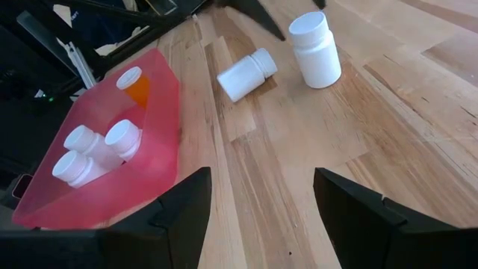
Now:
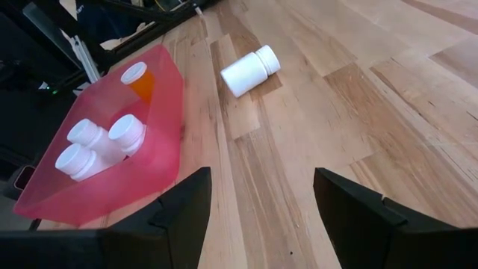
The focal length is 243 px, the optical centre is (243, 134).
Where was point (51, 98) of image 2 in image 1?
[48, 105]
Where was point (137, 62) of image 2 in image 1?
[132, 67]
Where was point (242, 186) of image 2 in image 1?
[240, 188]
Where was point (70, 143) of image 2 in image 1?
[67, 150]
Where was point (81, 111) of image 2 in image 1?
[78, 118]
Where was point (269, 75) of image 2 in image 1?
[266, 78]
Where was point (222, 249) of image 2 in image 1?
[221, 252]
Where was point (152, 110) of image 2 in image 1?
[148, 114]
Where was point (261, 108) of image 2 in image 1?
[257, 109]
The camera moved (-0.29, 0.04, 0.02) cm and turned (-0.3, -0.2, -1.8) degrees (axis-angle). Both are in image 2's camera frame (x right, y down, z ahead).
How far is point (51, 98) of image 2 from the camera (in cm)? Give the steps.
Same point in image 1: (48, 105)
Lens distortion: small
With the camera's turn undone = (48, 105) rotated by (0.3, 0.2, 1.8) degrees = (50, 98)
Disparity in x = 50 - 51 = -1 px, too small to triangulate
Depth by eye: about 73.3 cm
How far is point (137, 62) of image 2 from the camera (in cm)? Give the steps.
Same point in image 1: (132, 67)
Lens distortion: small
With the camera's turn undone = (132, 67) rotated by (0.3, 0.2, 1.8) degrees = (135, 62)
Disparity in x = 135 - 137 = -2 px, too small to triangulate
Depth by eye: about 40.9 cm
